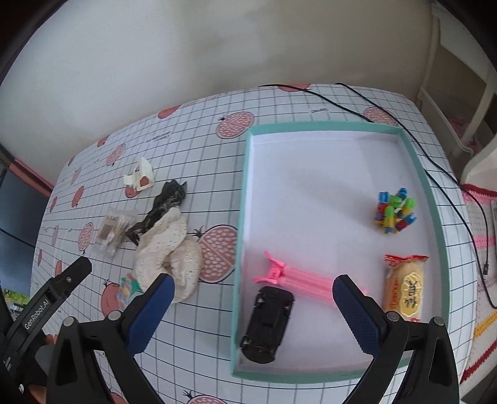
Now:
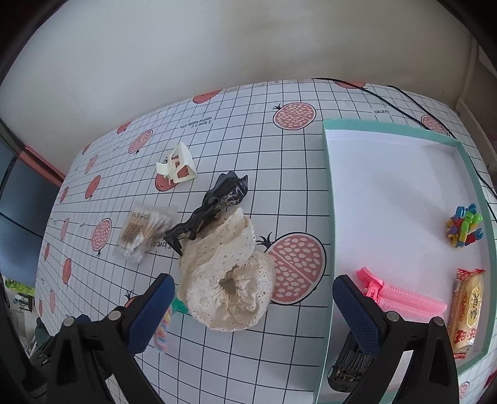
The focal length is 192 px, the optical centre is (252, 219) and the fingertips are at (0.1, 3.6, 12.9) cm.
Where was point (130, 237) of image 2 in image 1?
[105, 235]
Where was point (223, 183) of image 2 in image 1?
[167, 189]
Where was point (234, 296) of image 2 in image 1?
[172, 275]
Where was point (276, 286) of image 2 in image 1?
[204, 268]
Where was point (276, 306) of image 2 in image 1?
[204, 284]
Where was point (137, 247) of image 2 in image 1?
[109, 243]
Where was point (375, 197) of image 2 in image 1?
[292, 191]
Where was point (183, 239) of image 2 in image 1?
[139, 234]
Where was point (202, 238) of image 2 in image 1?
[148, 231]
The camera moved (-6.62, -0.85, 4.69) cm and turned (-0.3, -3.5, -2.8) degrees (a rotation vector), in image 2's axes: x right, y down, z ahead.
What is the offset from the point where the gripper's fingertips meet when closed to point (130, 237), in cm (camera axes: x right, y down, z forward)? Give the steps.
Same point in image 1: (105, 235)
Lens distortion: noticeable, but triangulation still works here
With the camera's turn undone = (105, 235) rotated by (0.3, 3.5, 2.8) degrees = (122, 227)
Shift in y = 227 - 237 = -10 px
Pixels from centre = 227 - 219 = 8 px
Depth = (focal length × move down - pixels from centre × move ahead) / shift = (192 × (-0.85) - 8 × 4.69) / (-10) = (-163.2 - 37.52) / (-10) = -200.72 / (-10) = 20.1 cm
Right of the camera ≈ -15.0 cm
Down from the camera ≈ 2.2 cm
Offset = (right, down, depth) - fingertips = (-15.0, 2.2, 20.1) - (0.1, 3.6, 12.9) = (-15.1, -1.4, 7.2) cm
Is that point where the fingertips would close? no
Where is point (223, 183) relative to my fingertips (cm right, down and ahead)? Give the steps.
Same point in image 1: (167, 189)
Lens distortion: too large to triangulate
Depth by eye ≈ 18.9 cm
Right of the camera = (x - centre x) × depth / focal length = (223 - 252) × 18.9 / 192 = -2.9 cm
Down from the camera = (y - centre y) × depth / focal length = (183 - 219) × 18.9 / 192 = -3.5 cm
Offset = (right, down, depth) - fingertips = (-2.9, -3.5, 18.9) - (0.1, 3.6, 12.9) = (-3.0, -7.1, 6.0) cm
Is that point where the fingertips would close? no
